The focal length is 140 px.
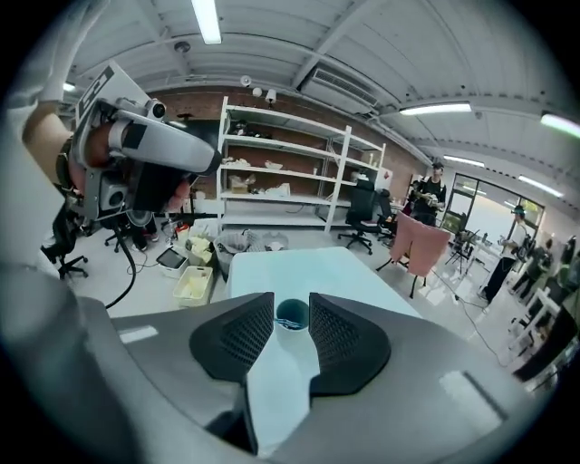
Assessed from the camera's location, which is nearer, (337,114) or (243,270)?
(243,270)

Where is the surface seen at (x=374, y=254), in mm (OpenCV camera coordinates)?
(1455, 441, 2088)

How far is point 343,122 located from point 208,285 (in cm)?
374.4

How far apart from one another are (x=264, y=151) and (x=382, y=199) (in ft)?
8.96

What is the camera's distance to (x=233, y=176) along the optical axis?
192.8 cm

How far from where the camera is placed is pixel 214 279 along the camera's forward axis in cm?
120.1

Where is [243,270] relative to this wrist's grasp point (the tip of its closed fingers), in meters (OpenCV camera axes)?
(-0.174, 0.114, 0.405)

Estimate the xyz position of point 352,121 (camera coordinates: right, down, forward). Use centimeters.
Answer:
(147.6, -246.8, 252.8)

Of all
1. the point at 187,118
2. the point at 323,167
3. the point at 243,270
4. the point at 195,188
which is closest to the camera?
the point at 243,270

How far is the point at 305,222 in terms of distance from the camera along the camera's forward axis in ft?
8.46

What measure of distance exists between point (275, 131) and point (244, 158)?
773 mm

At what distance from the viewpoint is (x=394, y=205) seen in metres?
3.29

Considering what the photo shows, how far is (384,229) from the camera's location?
274.0cm

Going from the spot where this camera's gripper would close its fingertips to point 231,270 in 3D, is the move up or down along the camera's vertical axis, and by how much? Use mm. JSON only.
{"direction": "down", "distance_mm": 117}

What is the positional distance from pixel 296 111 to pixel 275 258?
2932 millimetres

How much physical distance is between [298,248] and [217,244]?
3.875 feet

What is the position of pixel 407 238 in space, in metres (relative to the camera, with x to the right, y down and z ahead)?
(1.318, 0.117, 1.247)

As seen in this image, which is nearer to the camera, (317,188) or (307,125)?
(307,125)

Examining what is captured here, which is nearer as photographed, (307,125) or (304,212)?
(307,125)

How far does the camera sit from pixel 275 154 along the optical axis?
96.33 inches

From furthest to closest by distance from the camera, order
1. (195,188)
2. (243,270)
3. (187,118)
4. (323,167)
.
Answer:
(323,167) → (195,188) → (187,118) → (243,270)

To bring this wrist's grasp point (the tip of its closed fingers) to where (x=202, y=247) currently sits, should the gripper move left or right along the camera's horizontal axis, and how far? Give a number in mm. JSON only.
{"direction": "left", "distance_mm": 787}

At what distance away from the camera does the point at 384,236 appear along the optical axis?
109.52 inches

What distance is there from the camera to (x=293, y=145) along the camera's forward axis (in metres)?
1.90

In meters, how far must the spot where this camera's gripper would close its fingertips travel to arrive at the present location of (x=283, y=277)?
0.43

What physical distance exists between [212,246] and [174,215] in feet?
6.79

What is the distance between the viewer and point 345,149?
6.890 ft
